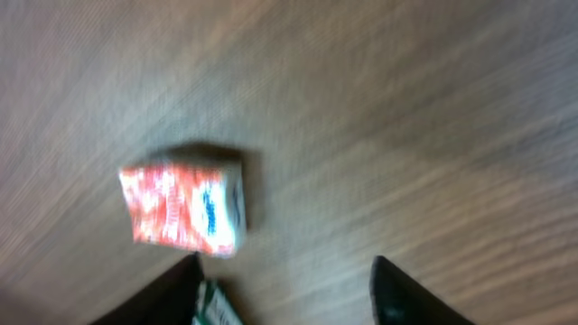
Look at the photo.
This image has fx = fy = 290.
Q: Say which is nearer to the lens: pixel (x=496, y=126) or pixel (x=291, y=303).
A: Pixel (x=496, y=126) is closer to the camera.
Q: Along the viewing direction, how far away is pixel (x=218, y=190)?
A: Estimated at 6.4 inches.
Q: How far is pixel (x=124, y=145) from pixel (x=564, y=244)?
A: approx 10.6 inches
Q: Give the depth of pixel (x=564, y=244) relative to the camera.
A: Roughly 6.0 inches from the viewpoint.
Q: Estimate depth: pixel (x=102, y=242).
A: That's 9.6 inches.
Q: Could you check which is nearer to the camera, pixel (x=358, y=18) or pixel (x=124, y=145)?
A: Closer: pixel (x=358, y=18)
Q: Please give distance of pixel (x=102, y=242) from pixel (x=291, y=303).
A: About 6.5 inches apart.
